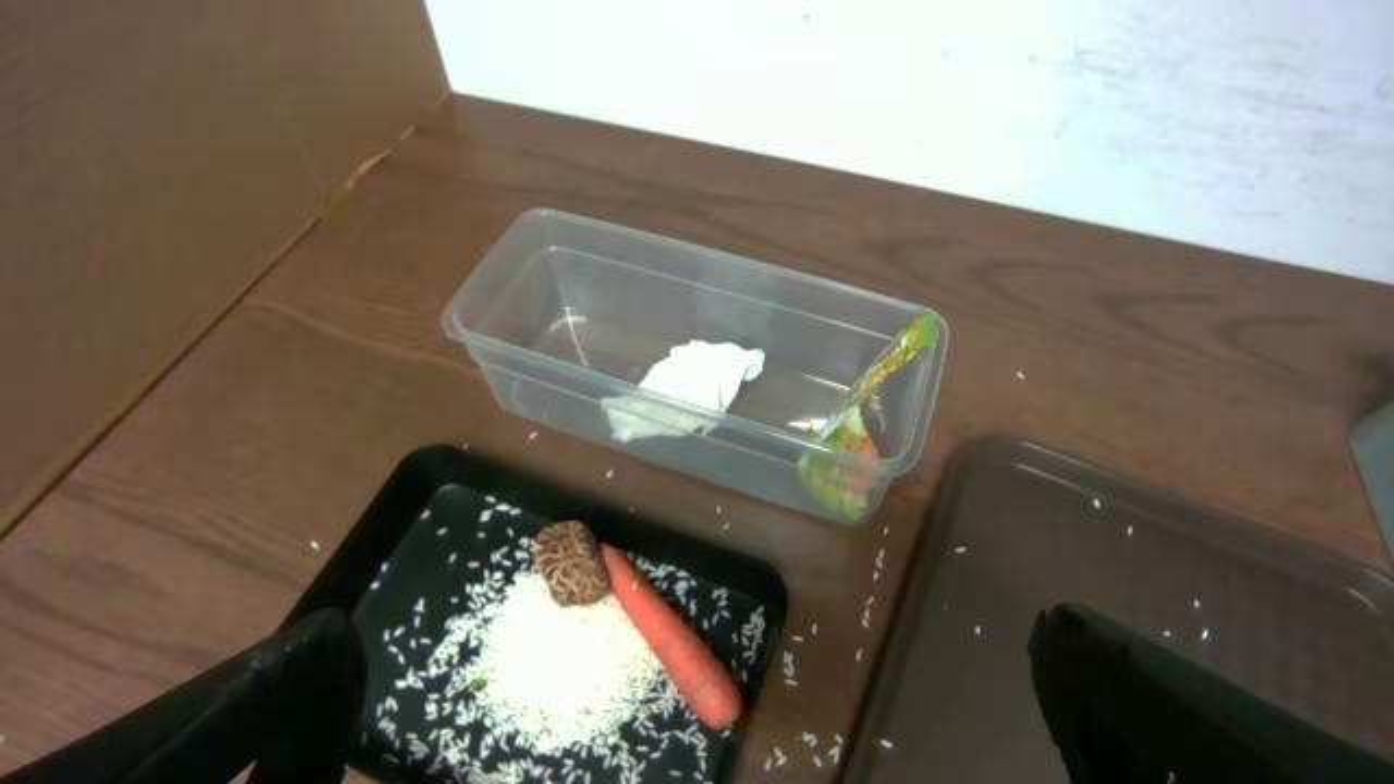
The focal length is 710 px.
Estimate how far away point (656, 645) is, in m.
0.42
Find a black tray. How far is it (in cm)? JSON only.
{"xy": [443, 480], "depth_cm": 49.3}
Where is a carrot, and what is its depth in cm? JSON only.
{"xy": [708, 689], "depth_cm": 39.2}
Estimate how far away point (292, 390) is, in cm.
55.6
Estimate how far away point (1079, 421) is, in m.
0.53
